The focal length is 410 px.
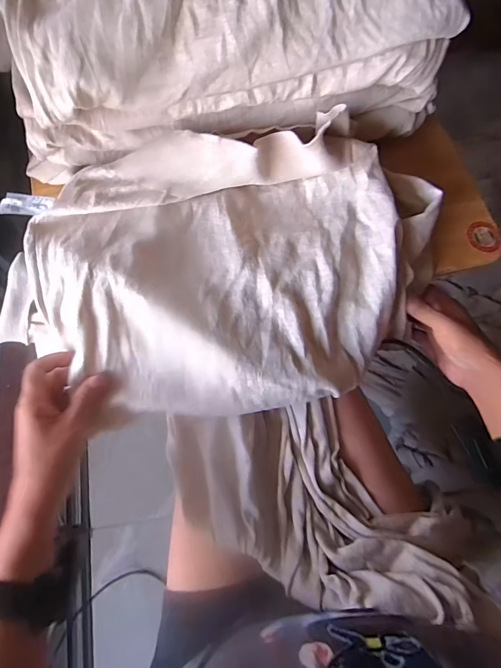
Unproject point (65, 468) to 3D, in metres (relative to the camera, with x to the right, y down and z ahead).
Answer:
(-0.156, 0.109, 0.345)

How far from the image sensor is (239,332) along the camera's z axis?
411 millimetres

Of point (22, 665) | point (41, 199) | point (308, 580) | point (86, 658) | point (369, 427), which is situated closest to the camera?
point (22, 665)

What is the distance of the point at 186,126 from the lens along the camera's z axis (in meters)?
0.433

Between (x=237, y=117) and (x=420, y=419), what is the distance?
0.610 meters

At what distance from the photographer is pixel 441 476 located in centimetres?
80.5

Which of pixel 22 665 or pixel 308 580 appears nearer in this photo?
pixel 22 665

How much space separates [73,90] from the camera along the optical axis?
0.327 metres

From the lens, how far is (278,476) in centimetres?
44.9

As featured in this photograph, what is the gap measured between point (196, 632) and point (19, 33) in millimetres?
622

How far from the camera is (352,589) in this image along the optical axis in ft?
1.351

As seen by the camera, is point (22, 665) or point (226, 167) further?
point (226, 167)

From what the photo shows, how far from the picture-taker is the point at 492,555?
2.898 feet

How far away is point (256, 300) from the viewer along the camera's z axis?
420mm

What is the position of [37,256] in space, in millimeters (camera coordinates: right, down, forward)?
(-223, -82, 396)

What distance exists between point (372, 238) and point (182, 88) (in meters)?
0.256

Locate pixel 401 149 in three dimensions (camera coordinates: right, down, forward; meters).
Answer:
(0.220, -0.275, 0.592)

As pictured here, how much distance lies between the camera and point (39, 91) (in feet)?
1.075

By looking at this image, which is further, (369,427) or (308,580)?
(369,427)

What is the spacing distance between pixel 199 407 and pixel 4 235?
1.190ft

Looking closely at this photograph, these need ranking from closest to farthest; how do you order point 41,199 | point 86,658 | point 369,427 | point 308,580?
point 41,199 < point 308,580 < point 369,427 < point 86,658

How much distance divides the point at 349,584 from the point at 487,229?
41.7 centimetres

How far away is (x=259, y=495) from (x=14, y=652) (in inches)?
9.03
